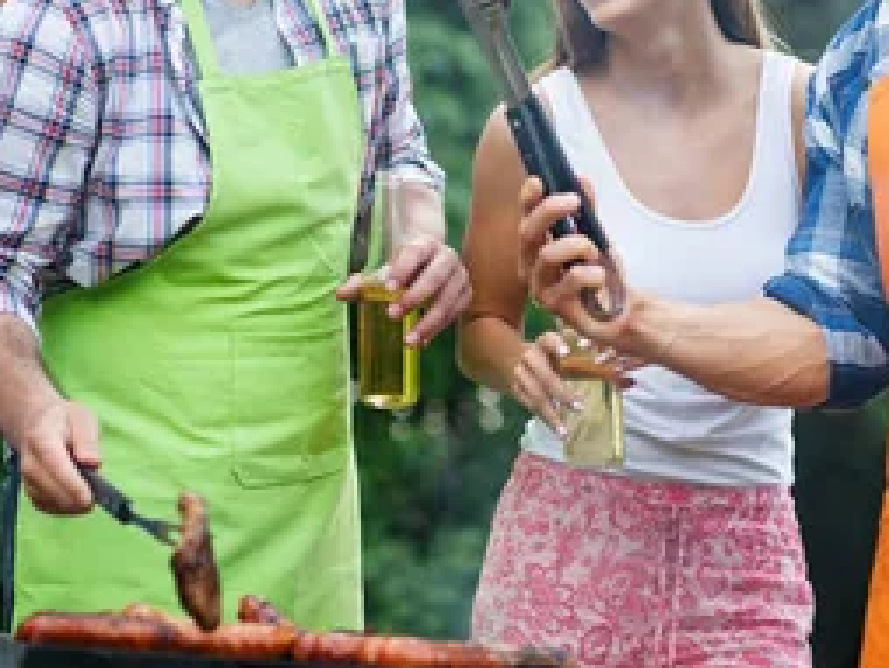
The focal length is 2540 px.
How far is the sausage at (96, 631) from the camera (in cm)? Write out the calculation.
Edges: (17, 629), (198, 629)
Real size ≈ 20.3 cm
Apparent size = 198 - 17 = 181 px
Depth = focal length × real size / apparent size = 2540 × 20.3 / 181 = 284.9 cm
